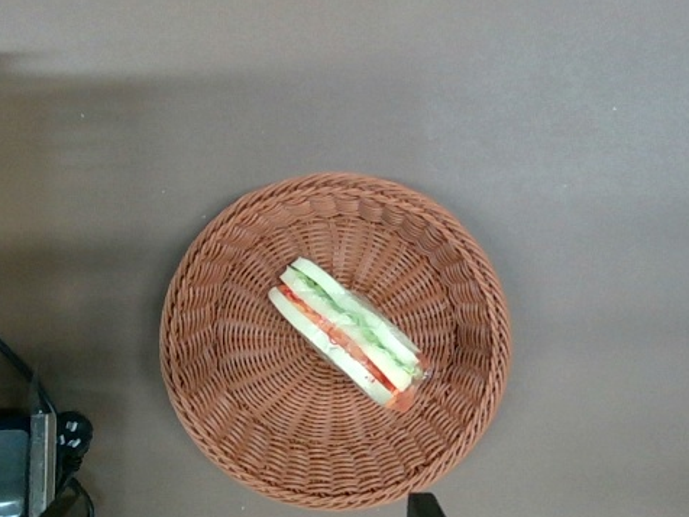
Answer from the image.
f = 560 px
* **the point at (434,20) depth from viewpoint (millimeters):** 483
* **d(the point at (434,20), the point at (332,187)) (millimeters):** 173
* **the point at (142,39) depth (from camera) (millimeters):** 479
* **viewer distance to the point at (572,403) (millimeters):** 534
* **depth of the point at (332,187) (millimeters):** 443
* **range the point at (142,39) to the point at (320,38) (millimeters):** 152
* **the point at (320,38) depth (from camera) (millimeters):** 482
